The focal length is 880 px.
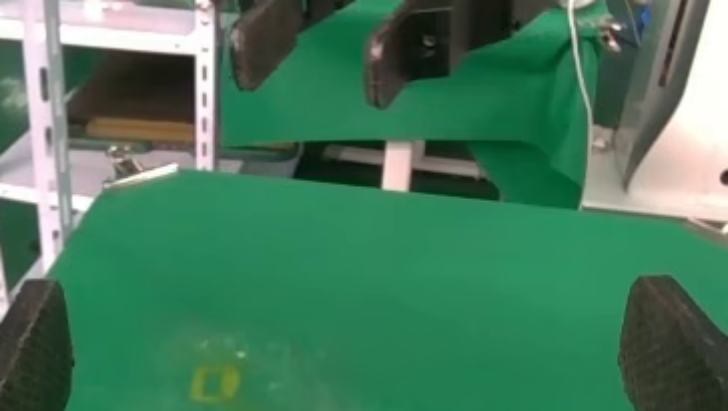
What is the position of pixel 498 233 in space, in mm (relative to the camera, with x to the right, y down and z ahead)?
(115, 25, 782)

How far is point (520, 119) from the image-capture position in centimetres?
143.5

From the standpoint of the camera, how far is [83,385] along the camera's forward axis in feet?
1.848

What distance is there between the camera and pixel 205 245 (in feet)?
2.350

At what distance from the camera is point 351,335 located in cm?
64.3

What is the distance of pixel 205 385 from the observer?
57.8 cm

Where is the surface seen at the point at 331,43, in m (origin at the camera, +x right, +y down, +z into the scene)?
(-0.054, -0.249, 1.359)

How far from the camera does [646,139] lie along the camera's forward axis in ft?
6.807

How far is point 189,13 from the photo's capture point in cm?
154.5

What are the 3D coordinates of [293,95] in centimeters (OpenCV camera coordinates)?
(-11.6, -17.6, 140.5)

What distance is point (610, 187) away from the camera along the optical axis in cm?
212.0

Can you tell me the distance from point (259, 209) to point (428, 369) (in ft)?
0.774

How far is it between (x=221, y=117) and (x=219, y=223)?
2.387 ft

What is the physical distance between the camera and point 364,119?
1430 millimetres
